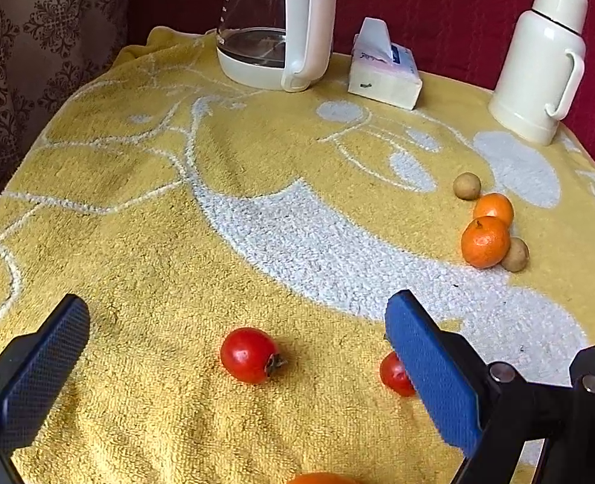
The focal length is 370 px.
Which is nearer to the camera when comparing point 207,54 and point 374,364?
point 374,364

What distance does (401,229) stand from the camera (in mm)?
285

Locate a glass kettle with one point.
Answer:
[277, 14]

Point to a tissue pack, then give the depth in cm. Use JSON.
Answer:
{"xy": [384, 76], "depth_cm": 42.2}

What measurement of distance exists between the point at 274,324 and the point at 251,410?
55mm

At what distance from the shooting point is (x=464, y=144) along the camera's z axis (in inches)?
15.99

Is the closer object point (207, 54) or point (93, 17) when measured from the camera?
point (207, 54)

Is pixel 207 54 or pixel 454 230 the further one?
pixel 207 54

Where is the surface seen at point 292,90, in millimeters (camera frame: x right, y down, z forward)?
(-3, -179, 418)

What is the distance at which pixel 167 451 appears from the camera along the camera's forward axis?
0.471 feet

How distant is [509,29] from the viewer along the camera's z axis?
80.5 centimetres

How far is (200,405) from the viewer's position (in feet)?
0.538

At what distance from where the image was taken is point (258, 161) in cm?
31.1

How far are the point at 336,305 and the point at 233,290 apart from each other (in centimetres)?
6.3

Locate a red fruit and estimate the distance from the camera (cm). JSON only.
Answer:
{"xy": [250, 353], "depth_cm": 16.8}

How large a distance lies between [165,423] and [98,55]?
835 mm

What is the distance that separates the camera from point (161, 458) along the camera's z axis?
14.0 centimetres

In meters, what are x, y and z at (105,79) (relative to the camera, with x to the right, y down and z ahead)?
(-0.205, -0.173, 0.334)

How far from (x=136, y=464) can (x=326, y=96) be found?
413 millimetres

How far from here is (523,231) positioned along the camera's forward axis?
0.313 meters

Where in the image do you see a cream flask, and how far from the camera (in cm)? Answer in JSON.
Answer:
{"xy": [538, 63], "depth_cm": 40.2}
